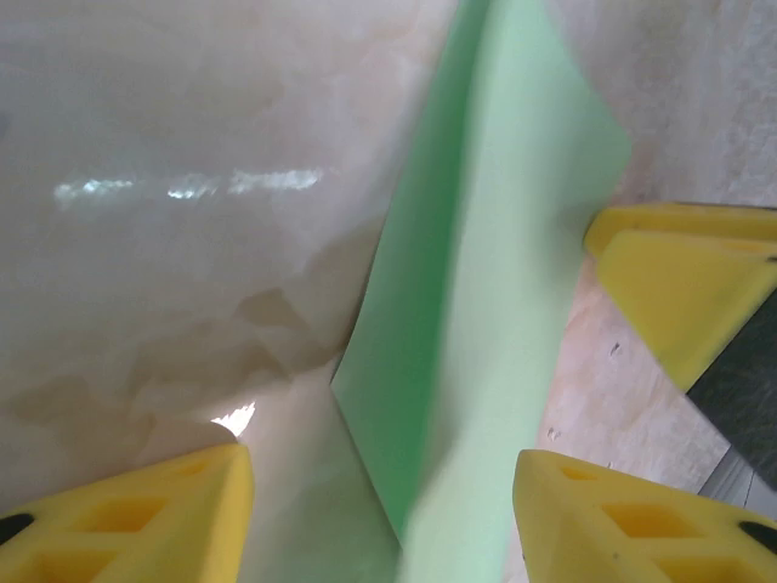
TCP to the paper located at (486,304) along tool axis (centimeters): 5
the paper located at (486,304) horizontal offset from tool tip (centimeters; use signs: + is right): 3
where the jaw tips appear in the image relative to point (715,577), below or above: above
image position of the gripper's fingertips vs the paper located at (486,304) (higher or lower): lower
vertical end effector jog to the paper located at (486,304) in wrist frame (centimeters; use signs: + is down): -1
